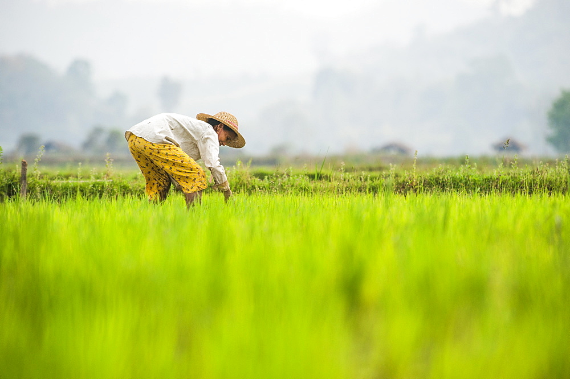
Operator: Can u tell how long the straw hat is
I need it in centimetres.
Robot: 39 centimeters
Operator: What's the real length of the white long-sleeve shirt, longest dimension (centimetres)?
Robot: 64 centimeters
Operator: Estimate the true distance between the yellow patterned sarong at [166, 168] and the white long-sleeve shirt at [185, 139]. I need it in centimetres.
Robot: 31 centimeters
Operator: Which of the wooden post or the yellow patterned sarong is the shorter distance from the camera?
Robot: the yellow patterned sarong
